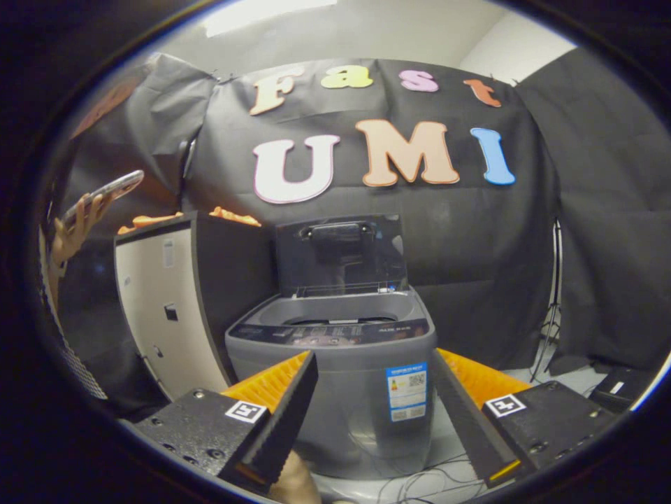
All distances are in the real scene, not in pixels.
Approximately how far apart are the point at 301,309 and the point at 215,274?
0.219m

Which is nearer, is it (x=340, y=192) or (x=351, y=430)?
(x=351, y=430)

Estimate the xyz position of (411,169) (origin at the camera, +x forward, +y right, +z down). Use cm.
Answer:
(67.5, 23.6, -31.5)

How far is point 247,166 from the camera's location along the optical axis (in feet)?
2.384

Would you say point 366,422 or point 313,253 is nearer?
point 366,422

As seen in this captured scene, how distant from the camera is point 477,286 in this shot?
64.7cm

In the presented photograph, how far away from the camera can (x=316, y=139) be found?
710 millimetres

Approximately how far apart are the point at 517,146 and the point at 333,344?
109.7cm

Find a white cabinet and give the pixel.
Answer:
[165,308]

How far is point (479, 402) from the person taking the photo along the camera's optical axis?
62 mm

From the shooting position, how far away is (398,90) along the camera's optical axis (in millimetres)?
706

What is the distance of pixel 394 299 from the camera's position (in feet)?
1.575

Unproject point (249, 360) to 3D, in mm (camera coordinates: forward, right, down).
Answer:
(298, -140, 184)

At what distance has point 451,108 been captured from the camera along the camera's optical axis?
0.690m

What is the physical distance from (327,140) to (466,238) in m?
0.605

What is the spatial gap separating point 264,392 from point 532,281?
3.113ft

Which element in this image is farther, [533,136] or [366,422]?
[533,136]

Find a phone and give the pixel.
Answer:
(124, 184)

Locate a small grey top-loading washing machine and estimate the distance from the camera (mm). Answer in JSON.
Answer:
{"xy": [342, 365], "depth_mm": 257}

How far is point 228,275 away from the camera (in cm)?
42.6
